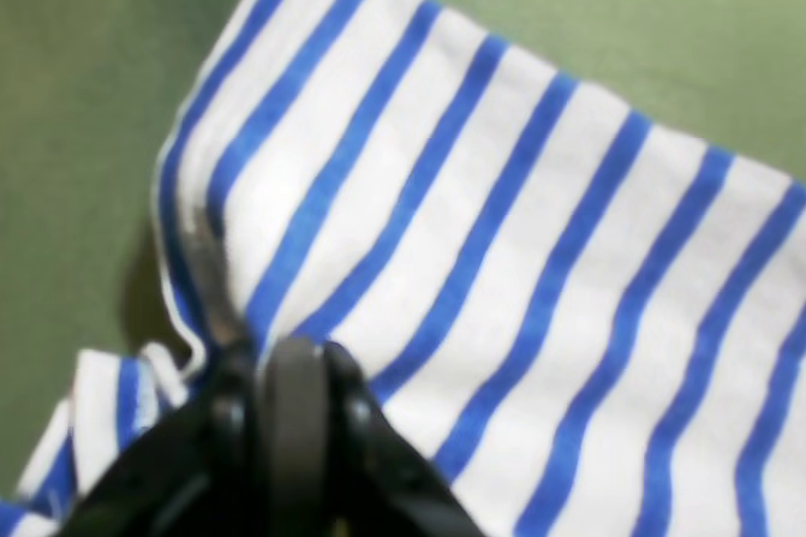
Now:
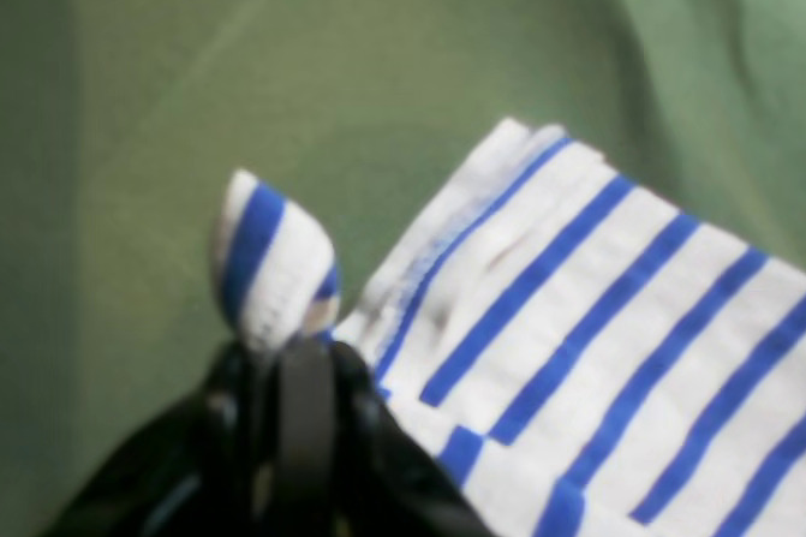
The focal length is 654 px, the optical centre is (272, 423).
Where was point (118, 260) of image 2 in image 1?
out of view
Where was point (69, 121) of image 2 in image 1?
out of view
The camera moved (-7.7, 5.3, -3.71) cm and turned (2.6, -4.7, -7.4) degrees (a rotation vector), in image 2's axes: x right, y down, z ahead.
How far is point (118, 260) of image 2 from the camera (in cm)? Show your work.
In image 1: out of view, so can't triangulate
Depth ≈ 17.9 cm
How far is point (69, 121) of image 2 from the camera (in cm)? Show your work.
In image 1: out of view, so can't triangulate
Depth ≈ 19.2 cm
